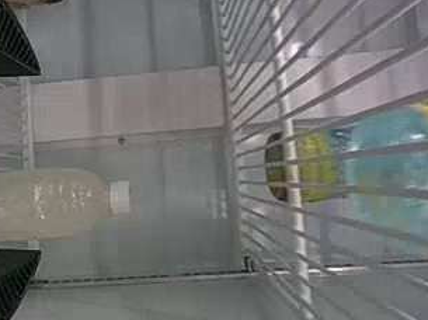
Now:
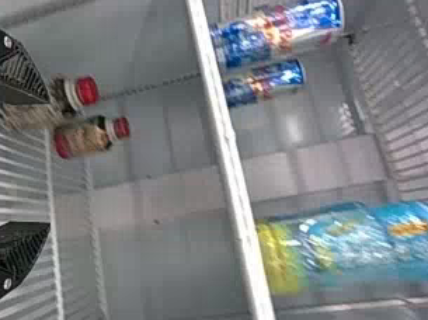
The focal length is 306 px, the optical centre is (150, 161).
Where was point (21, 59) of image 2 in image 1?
moved
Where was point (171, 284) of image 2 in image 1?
[135, 226]
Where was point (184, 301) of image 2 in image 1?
[151, 249]
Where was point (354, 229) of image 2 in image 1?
out of view
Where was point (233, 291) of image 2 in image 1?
[219, 240]
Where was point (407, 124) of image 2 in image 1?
out of view
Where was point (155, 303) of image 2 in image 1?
[109, 251]
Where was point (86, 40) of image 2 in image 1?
out of view
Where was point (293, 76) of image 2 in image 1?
out of view
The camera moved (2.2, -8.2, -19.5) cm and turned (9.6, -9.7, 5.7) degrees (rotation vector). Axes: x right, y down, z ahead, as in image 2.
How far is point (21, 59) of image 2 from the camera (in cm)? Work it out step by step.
In image 1: it moved, so can't triangulate
Depth by eye ≈ 15.1 cm
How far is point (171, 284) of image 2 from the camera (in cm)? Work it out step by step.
In image 1: (135, 226)
Lens distortion: small
Corrected for the turn = (135, 226) rotated by (-9.6, 9.7, -5.7) degrees = (197, 282)
Shift in x = 197 − 171 = 26 px
Pixels from centre = 197 − 150 = 47 px
Depth = (focal length × move right − pixels from centre × move ahead) / shift = (306 × 2.2 − 47 × (-19.5)) / 26 = (673.2 − (-916.5)) / 26 = 1589.7 / 26 = 61.1 cm
